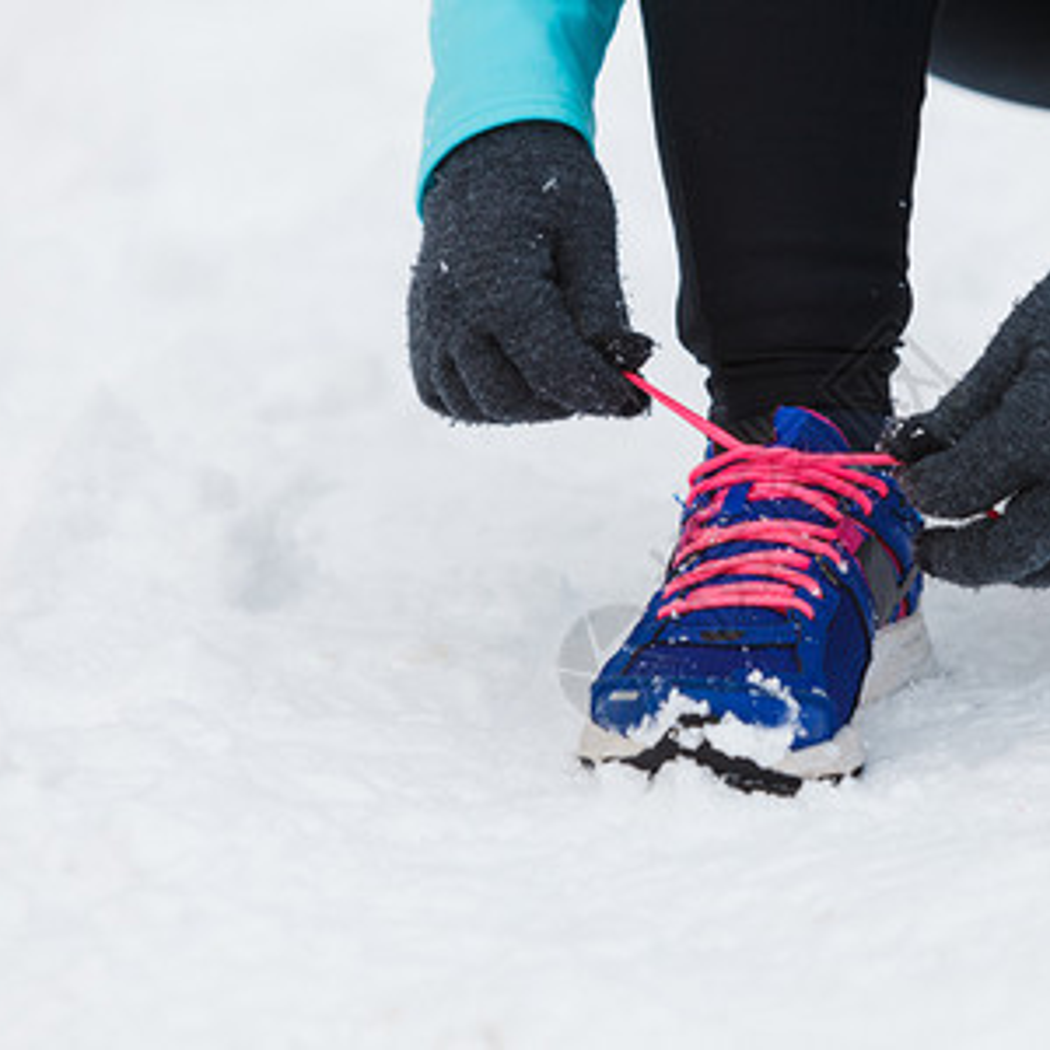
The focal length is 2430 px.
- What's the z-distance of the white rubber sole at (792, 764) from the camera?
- ~0.881 m
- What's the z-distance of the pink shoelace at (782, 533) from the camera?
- ~0.947 m
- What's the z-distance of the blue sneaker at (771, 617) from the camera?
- ~0.919 m
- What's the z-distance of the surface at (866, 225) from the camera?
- ~1.004 m
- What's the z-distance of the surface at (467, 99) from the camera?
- ~0.968 m
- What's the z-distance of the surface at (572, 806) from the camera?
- ~0.883 m
